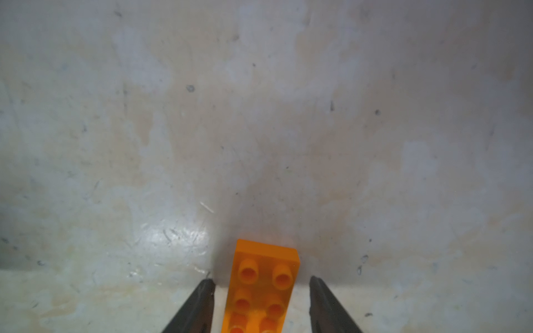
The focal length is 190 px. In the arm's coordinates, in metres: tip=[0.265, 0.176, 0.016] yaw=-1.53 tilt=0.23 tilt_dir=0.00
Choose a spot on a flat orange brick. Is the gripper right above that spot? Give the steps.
Flat orange brick: pixel (267, 259)
Where the gripper would land: (264, 283)
Offset right in the picture ≈ 0.002 m
Offset up in the picture ≈ 0.016 m
Picture right, in the arm's axes = (cos(yaw), sin(yaw)) = (cos(-1.53), sin(-1.53)) = (0.041, -0.999)
Picture up, in the arm's axes = (-sin(yaw), cos(yaw)) = (0.999, 0.041)
Move = offset right · picture right + offset up · picture up = 0.002 · (0.041, -0.999) + 0.016 · (0.999, 0.041) = (0.016, -0.001) m
Goal = tip + move = (0.265, 0.176) + (0.016, -0.001) = (0.281, 0.175) m
Distance to move = √(0.016² + (-0.001)²) = 0.016 m
Lined up (within 0.02 m)? 0.016 < 0.02, so yes
